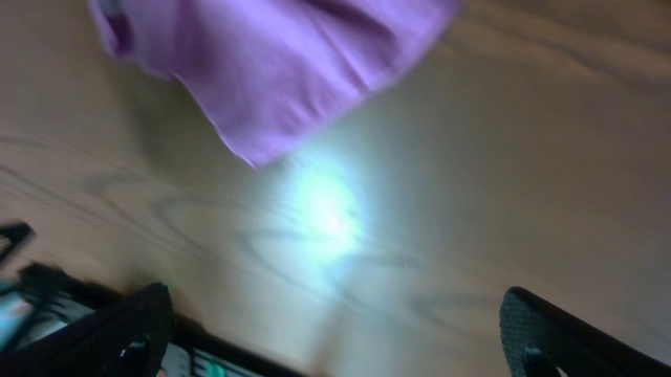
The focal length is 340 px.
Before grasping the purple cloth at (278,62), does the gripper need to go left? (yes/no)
Yes.

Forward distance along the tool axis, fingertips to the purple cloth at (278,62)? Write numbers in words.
Twenty-three centimetres.

